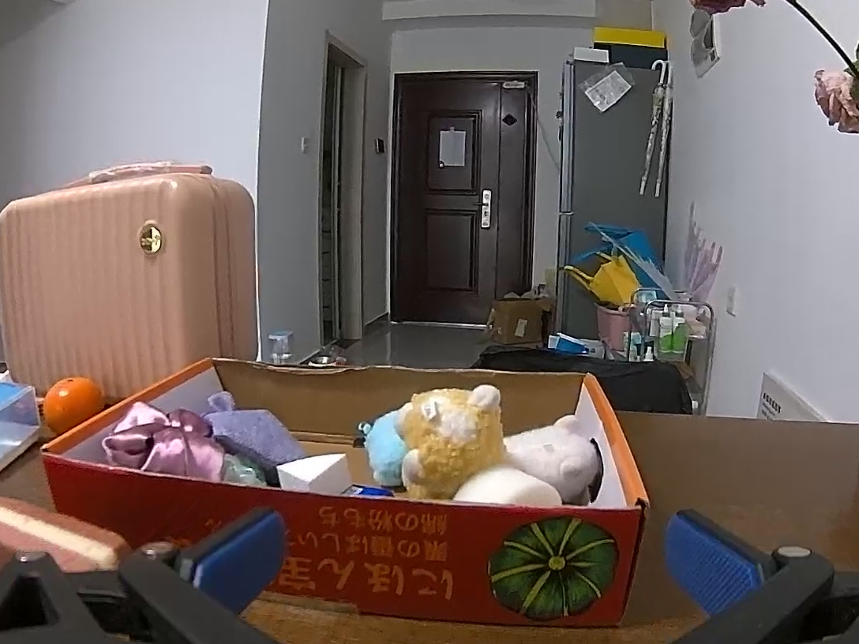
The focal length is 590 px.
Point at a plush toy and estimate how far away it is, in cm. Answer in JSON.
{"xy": [452, 431], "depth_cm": 29.2}
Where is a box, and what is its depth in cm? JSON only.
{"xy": [381, 556], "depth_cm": 25.7}
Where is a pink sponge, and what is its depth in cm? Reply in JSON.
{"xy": [4, 527], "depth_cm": 18.8}
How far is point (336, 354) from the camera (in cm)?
351.0
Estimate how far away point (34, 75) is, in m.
2.492
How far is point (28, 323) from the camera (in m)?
0.502
